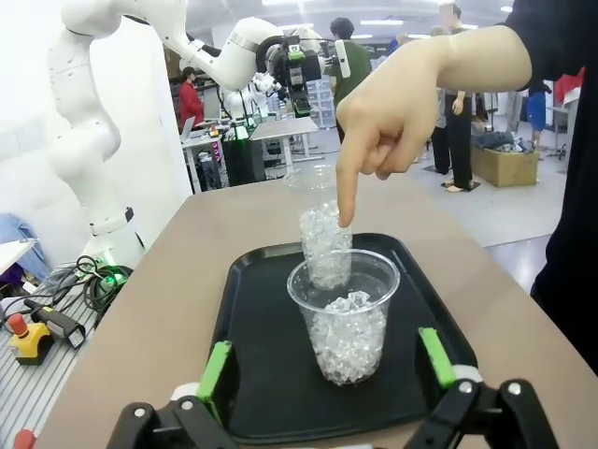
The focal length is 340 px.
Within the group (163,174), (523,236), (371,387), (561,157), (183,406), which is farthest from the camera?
(561,157)

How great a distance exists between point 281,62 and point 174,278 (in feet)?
1.41

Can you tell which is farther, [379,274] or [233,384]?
[379,274]

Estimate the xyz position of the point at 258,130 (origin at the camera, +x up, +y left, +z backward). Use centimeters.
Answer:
(99.5, 32.7, -312.2)

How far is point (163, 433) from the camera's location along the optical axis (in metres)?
0.09

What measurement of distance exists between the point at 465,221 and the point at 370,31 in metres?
4.15

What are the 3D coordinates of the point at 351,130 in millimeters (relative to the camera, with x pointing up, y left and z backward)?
(85, -48, -266)

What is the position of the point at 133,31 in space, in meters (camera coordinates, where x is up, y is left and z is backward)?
(1.072, 0.839, -1.429)

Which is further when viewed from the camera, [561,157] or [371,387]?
[561,157]

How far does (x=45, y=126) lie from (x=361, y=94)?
215.6 cm

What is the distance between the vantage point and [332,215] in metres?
0.39

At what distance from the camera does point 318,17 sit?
4827mm

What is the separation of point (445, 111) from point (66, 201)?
3.21m

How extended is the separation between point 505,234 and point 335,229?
2.35 meters

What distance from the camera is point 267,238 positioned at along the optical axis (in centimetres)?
59.6

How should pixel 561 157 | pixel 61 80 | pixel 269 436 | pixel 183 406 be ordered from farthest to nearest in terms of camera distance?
pixel 561 157, pixel 61 80, pixel 269 436, pixel 183 406

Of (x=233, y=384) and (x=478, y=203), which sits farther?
(x=478, y=203)

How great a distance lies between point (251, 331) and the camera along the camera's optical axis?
37.6 centimetres

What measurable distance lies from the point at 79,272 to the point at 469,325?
81.2 cm

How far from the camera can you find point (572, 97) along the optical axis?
2614 millimetres

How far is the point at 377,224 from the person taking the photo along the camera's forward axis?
573mm

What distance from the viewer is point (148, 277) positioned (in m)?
0.54

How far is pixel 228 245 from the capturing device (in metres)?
0.60
